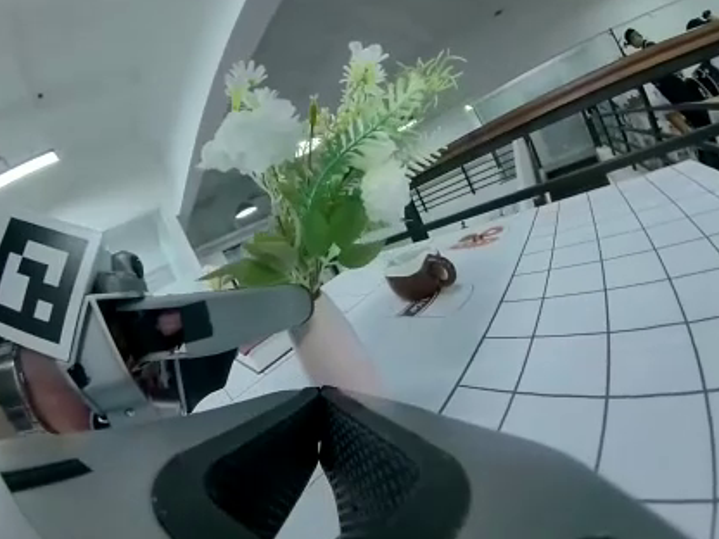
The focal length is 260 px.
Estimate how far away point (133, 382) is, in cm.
10.4
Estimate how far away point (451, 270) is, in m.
0.35
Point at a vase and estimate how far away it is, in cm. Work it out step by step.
Location: (332, 356)
Edges: (304, 370), (359, 340)
Apparent size = √((359 − 304)² + (370 − 340)²) = 63 px
Real size ≈ 4.9 cm
Distance from the camera = focal length × real size / apparent size = 260 × 4.9 / 63 = 20.2 cm
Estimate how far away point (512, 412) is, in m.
0.14
